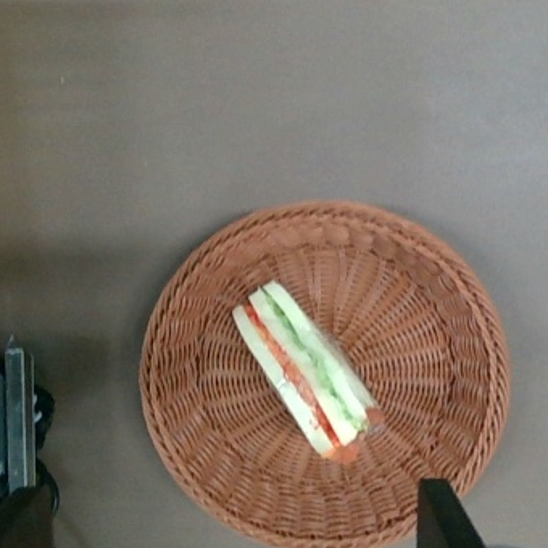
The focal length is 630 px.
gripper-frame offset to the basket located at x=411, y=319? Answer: 89 millimetres right, 41 millimetres down, 360 millimetres forward
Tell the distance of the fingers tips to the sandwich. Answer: 299 millimetres
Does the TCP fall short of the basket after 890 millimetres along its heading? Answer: no
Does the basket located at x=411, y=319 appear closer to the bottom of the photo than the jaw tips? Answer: no
